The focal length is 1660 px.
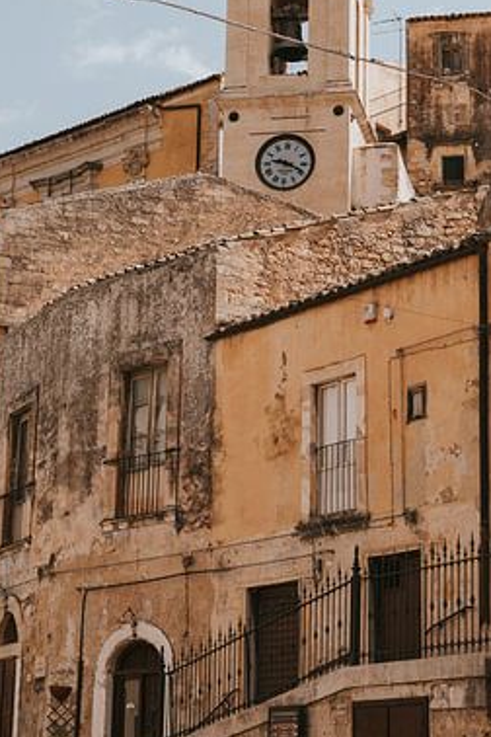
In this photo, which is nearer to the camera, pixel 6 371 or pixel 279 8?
pixel 6 371

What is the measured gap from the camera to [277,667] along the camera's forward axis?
66.1 ft

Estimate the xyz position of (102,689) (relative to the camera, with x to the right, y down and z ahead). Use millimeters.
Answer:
(-1943, 4348, 22767)

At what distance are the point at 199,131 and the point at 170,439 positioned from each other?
23.0 meters

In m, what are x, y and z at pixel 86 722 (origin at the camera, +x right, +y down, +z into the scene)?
(-2.17, 4.82, 22.91)

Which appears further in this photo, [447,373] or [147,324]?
[147,324]

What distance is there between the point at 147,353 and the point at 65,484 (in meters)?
2.57

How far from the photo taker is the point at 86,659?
913 inches

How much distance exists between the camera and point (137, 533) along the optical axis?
75.0 feet

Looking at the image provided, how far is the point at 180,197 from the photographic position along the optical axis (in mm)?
30029

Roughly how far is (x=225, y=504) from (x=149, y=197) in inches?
378

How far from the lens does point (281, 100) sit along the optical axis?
3761cm

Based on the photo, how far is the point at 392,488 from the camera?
750 inches

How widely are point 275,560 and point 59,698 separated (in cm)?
473

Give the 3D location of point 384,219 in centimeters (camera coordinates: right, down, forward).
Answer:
(218, -233, 2592)

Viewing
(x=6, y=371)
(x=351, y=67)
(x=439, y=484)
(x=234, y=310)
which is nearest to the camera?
(x=439, y=484)

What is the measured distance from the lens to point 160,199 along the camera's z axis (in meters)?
29.9

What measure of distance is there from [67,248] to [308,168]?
9701 mm

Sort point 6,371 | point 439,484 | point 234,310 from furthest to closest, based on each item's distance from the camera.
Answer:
1. point 6,371
2. point 234,310
3. point 439,484

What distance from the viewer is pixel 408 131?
45943 mm

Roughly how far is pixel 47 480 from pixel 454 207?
26.4ft

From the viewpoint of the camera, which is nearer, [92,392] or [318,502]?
[318,502]

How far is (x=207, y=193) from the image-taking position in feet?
98.7
